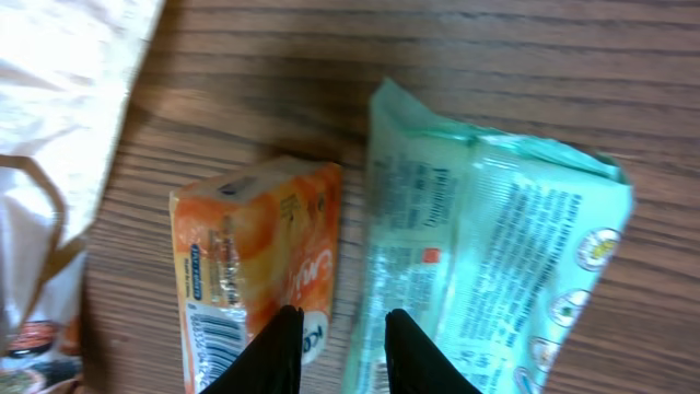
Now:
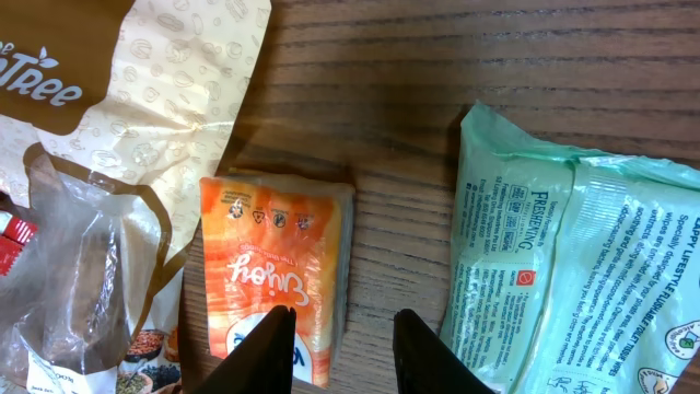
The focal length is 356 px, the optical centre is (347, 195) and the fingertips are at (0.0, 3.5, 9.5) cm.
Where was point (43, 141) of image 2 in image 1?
out of view
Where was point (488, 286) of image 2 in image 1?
[395, 264]
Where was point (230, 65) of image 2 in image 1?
[123, 24]
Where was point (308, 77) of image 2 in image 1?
[220, 46]
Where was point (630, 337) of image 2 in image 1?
[522, 309]
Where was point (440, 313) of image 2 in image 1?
[357, 294]
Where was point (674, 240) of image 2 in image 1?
[556, 215]
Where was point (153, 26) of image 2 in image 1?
out of view
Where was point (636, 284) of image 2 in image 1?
[526, 258]
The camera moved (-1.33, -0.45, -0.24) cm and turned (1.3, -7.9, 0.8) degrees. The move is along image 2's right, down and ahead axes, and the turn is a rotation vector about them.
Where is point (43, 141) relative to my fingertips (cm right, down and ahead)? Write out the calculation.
Same point in image 1: out of view, so can't triangulate
Depth by eye ~ 11.2 cm
Right of the camera = (x - centre x) * depth / focal length = (43 - 347) * 11.2 / 356 = -9.6 cm
Down from the camera = (y - centre y) * depth / focal length = (141 - 195) * 11.2 / 356 = -1.7 cm
From the fingertips = (right, down, depth) - fingertips = (-9.6, -1.7, 11.2) - (0.0, 3.5, 9.5) = (-9.6, -5.2, 1.7) cm
Would the fingertips close on that exact spot? no
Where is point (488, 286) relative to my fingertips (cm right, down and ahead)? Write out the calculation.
Same point in image 1: (395, 264)
Lens distortion: small
Without the rotation = (395, 264) rotated by (-1.3, 7.9, -0.8) degrees = (448, 274)
Parallax in x = 448 - 488 = -40 px
Pixels from centre = 448 - 347 = 101 px
Depth = (focal length * move right - pixels from centre * move ahead) / parallax = (356 * (-1.33) - 101 * (-0.24)) / (-40) = (-473.48 - (-24.24)) / (-40) = -449.24 / (-40) = 11.2 cm
Right of the camera = (x - centre x) * depth / focal length = (488 - 347) * 11.2 / 356 = 4.4 cm
Down from the camera = (y - centre y) * depth / focal length = (286 - 195) * 11.2 / 356 = 2.9 cm
From the fingertips = (right, down, depth) - fingertips = (4.4, 2.9, 11.2) - (0.0, 3.5, 9.5) = (4.4, -0.6, 1.7) cm
Would the fingertips close on that exact spot? no
